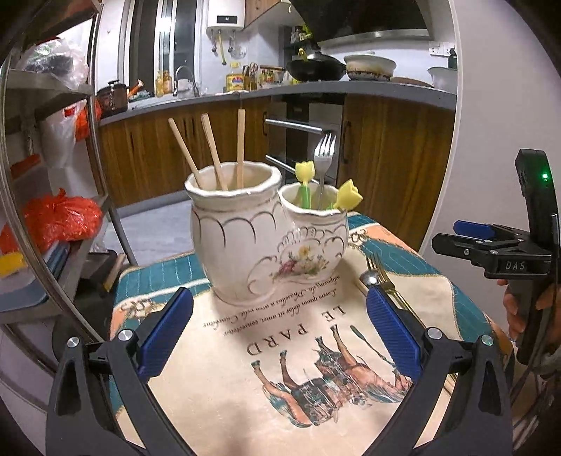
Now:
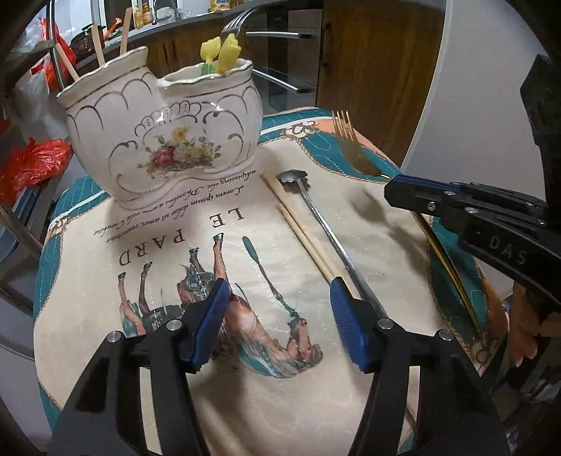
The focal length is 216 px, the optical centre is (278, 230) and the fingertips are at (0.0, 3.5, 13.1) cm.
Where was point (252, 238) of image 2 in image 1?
[356, 326]
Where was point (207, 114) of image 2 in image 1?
[328, 240]
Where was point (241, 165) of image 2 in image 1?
[328, 271]
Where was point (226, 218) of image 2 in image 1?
[333, 313]
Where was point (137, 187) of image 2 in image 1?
[260, 290]
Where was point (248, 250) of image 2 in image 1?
[356, 333]
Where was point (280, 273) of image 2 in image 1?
[380, 344]
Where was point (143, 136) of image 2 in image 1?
[281, 252]
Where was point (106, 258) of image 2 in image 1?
[231, 349]
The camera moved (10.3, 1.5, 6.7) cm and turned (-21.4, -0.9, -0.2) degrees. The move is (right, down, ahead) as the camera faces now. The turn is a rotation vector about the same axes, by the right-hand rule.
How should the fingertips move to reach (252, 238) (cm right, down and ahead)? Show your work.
Same point in image 1: (356, 326)
Lens distortion: too large to triangulate
Estimated depth ≈ 15.3 cm
Right of the camera = (x - centre x) · depth / focal length = (252 - 278) · 15.3 / 216 = -1.8 cm
Down from the camera = (y - centre y) · depth / focal length = (238 - 230) · 15.3 / 216 = 0.6 cm
Offset = (right, down, depth) - fingertips = (-1.8, 0.6, 15.3) - (0.0, 3.5, 13.1) = (-1.8, -2.9, 2.2) cm
Between the fingers? no
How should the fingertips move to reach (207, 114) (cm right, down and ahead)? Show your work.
Same point in image 1: (328, 240)
Lens distortion: too large to triangulate
Estimated depth ≈ 13.2 cm
Right of the camera ≈ -5.1 cm
Down from the camera ≈ -8.2 cm
Offset = (right, down, depth) - fingertips = (-5.1, -8.2, 13.2) - (0.0, 3.5, 13.1) = (-5.1, -11.7, 0.1) cm
Between the fingers? no
